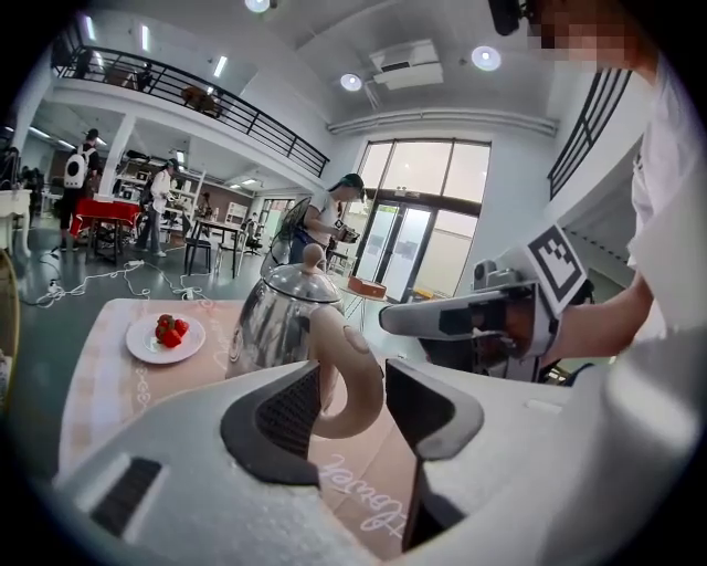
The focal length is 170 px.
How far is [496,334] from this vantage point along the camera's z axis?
0.126 meters

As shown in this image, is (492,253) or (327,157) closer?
(492,253)

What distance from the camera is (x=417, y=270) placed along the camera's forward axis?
12.022ft

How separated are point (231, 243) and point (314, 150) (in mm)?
3802

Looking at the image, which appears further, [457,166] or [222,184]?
[222,184]

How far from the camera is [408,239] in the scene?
3778 mm

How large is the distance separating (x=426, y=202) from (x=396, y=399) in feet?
13.789

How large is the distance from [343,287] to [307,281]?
0.946 m

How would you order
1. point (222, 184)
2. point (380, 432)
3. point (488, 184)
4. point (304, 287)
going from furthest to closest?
point (222, 184)
point (488, 184)
point (380, 432)
point (304, 287)

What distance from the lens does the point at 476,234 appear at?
2.777 m

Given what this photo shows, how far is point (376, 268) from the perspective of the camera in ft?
13.807

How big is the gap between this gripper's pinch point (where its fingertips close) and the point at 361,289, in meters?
0.966

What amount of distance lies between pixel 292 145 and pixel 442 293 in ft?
17.587

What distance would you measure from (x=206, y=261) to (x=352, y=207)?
3751 mm

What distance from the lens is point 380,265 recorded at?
4.149 meters

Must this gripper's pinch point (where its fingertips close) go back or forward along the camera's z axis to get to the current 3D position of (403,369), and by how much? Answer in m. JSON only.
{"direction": "back", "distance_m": 0.032}

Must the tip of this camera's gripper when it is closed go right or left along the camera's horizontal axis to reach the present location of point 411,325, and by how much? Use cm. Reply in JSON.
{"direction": "right", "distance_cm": 4.3}

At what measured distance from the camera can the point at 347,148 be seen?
429.1cm

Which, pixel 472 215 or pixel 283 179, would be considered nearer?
pixel 472 215

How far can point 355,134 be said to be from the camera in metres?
4.150

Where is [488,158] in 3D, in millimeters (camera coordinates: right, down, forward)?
(2911, -2636, 2530)

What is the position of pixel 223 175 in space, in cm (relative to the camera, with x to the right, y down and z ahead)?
(-400.2, -323.2, 383.7)

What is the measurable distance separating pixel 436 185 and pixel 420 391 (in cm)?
437.4

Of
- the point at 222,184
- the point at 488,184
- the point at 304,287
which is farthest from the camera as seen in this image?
the point at 222,184

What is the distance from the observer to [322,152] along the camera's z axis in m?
4.423

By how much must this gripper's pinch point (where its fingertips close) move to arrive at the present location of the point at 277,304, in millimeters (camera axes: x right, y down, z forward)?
(-71, -33, 20)

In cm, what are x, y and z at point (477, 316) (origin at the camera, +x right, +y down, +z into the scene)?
(10.6, 3.1, 12.2)
